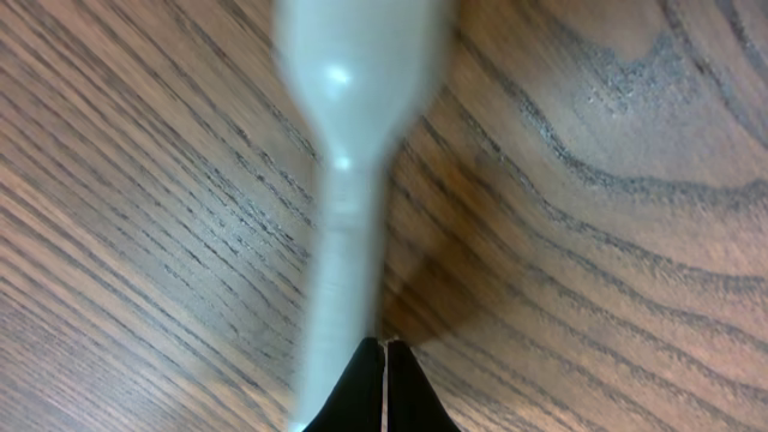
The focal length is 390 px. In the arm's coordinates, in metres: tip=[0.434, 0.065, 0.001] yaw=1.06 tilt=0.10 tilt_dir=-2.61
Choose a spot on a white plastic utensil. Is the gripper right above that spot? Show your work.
White plastic utensil: pixel (361, 46)
Going straight down, the gripper lands at: (384, 333)
Offset right in the image ≈ -0.005 m
Offset up in the image ≈ 0.070 m
Image right, in the arm's axes = (cos(yaw), sin(yaw)) = (cos(1.06), sin(1.06)) = (0.489, 0.872)
Image up, in the arm's axes = (-sin(yaw), cos(yaw)) = (-0.872, 0.489)
Move = offset right · image right + offset up · image up = -0.005 · (0.489, 0.872) + 0.070 · (-0.872, 0.489) = (-0.063, 0.030) m
New position = tip + move = (0.434, 0.065) + (-0.063, 0.030) = (0.371, 0.095) m
Length of the move = √((-0.063)² + 0.030²) = 0.070 m
Lined up (within 0.02 m)? 0.070 ≥ 0.02, so no
